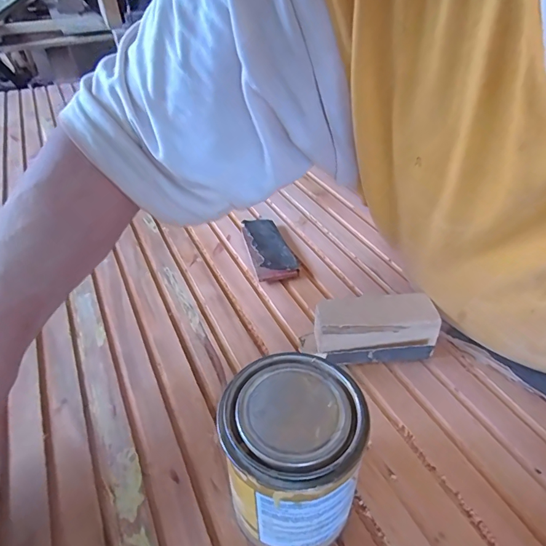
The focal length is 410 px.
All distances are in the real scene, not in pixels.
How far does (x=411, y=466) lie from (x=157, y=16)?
0.356 metres

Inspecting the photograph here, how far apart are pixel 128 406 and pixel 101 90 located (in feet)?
0.839

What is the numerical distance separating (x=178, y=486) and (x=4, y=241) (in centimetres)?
21.4

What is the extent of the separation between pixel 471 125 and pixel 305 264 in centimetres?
30.3

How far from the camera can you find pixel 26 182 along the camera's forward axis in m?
0.297

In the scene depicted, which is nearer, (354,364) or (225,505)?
(225,505)

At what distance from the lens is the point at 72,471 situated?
1.041 ft

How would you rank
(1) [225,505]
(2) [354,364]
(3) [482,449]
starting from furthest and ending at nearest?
(2) [354,364]
(3) [482,449]
(1) [225,505]

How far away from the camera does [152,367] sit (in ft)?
1.279

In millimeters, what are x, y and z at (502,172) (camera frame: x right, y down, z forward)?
(120, -52, 216)

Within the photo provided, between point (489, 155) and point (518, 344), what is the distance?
0.183 meters

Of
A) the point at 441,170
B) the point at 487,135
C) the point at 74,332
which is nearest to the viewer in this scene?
the point at 487,135

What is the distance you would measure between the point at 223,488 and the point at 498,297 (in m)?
0.243

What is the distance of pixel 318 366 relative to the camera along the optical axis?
0.836 ft

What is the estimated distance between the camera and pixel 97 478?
311 mm

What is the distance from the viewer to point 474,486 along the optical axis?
30.0 cm

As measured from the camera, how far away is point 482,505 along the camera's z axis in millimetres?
290

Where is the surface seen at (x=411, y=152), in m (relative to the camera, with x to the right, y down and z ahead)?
(0.087, -0.075, 0.260)

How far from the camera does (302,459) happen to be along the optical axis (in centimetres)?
21.0

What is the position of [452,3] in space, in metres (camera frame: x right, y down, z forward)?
(0.079, -0.118, 0.182)

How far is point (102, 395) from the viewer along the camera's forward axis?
0.367 metres

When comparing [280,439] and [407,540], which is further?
[407,540]

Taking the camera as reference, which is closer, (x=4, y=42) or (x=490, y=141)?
(x=490, y=141)
